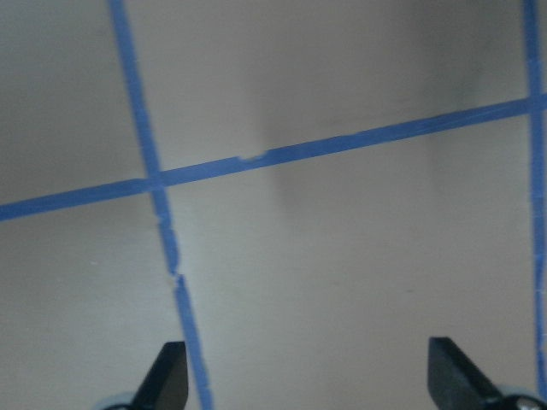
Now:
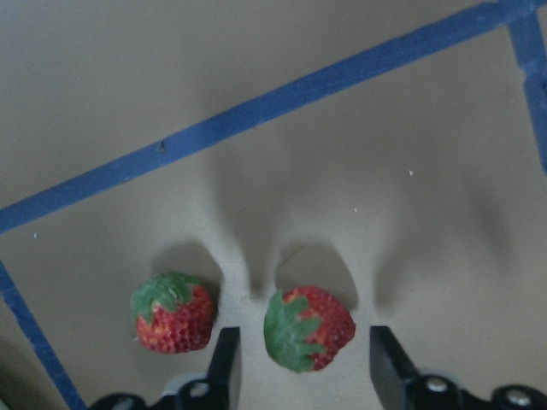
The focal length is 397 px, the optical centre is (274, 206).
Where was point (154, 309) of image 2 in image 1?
out of view
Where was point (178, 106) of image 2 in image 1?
out of view
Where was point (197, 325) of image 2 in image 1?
out of view
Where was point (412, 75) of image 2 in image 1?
[90, 210]
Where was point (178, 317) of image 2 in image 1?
out of view
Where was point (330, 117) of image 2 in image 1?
[43, 225]
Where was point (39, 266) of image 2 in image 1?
out of view
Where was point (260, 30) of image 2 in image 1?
[4, 170]
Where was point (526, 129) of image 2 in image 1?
[153, 249]
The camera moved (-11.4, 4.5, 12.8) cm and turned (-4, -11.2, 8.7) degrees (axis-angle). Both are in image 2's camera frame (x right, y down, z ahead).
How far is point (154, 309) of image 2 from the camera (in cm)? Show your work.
In image 1: out of view, so can't triangulate
Depth ~ 15.0 cm
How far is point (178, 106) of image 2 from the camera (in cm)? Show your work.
In image 1: out of view, so can't triangulate
Depth ~ 15.2 cm
